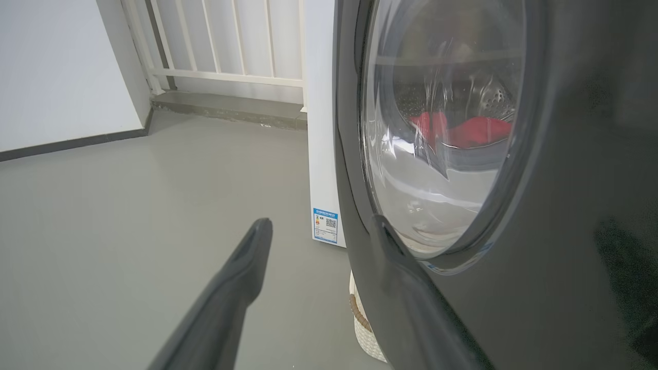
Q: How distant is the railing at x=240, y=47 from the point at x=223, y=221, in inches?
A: ~34 inches.
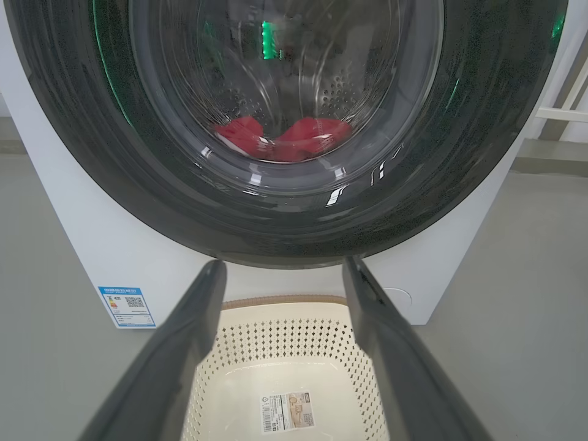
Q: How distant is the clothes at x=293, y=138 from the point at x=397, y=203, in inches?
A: ~7 inches.
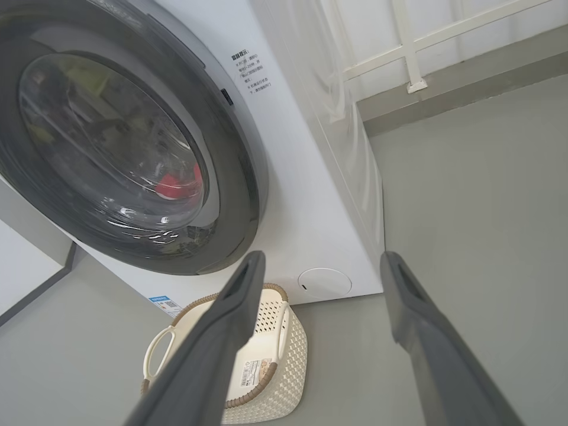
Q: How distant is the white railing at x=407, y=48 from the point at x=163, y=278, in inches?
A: ~39 inches.
